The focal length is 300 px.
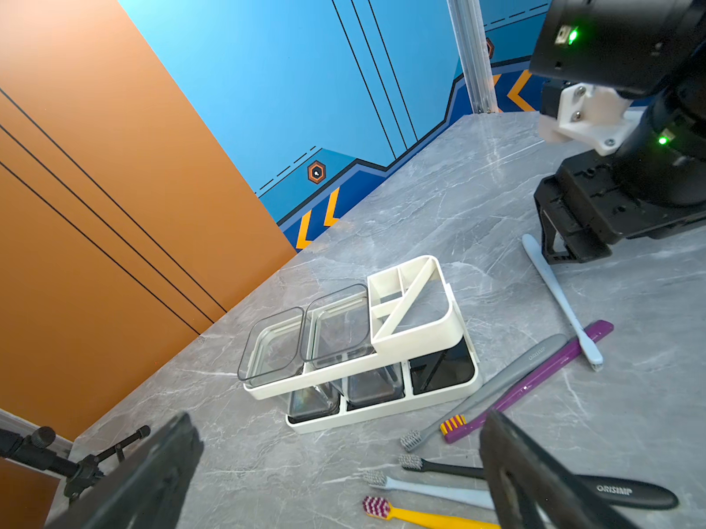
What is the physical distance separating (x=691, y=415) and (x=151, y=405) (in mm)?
701

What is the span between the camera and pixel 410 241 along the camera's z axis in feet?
1.685

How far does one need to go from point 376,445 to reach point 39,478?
682 millimetres

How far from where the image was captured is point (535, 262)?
1.217 ft

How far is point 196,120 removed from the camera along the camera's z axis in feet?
1.676

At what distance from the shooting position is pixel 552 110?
260mm

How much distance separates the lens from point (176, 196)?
536 millimetres

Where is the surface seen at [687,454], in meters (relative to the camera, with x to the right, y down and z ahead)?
(0.228, 0.121, 0.216)

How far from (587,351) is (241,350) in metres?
0.482

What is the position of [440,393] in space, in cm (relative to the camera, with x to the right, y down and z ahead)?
(8.5, 12.0, 29.9)

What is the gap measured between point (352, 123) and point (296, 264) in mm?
317

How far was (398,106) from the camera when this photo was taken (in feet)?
2.263

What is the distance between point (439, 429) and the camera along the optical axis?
293mm

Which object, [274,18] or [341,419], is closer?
[341,419]

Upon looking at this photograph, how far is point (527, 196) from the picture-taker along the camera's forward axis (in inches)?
17.96

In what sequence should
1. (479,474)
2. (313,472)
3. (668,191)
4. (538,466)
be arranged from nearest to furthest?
(538,466) → (668,191) → (479,474) → (313,472)

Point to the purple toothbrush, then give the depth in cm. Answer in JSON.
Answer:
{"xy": [535, 380], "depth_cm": 28.0}

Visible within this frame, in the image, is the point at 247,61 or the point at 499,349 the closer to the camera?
the point at 499,349
